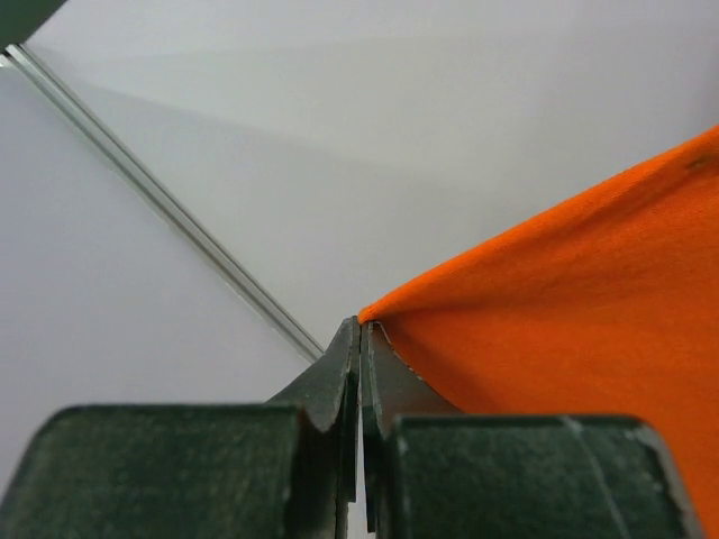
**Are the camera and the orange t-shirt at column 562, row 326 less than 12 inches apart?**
Yes

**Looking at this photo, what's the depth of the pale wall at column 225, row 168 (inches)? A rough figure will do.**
The picture puts the pale wall at column 225, row 168 at a depth of 27 inches.

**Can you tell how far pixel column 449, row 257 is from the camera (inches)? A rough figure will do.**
Measured from the camera, pixel column 449, row 257 is 31 inches away.

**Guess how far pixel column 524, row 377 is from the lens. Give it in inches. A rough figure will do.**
The picture puts pixel column 524, row 377 at a depth of 6 inches.

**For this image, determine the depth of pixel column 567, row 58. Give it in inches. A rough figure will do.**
Along the camera's viewing axis, pixel column 567, row 58 is 25 inches out.

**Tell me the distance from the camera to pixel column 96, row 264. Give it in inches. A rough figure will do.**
Relative to the camera, pixel column 96, row 264 sits at a depth of 28 inches.

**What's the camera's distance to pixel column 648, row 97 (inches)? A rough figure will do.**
The estimated depth of pixel column 648, row 97 from the camera is 27 inches.

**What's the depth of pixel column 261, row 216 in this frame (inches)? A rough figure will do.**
Looking through the camera, pixel column 261, row 216 is about 28 inches away.

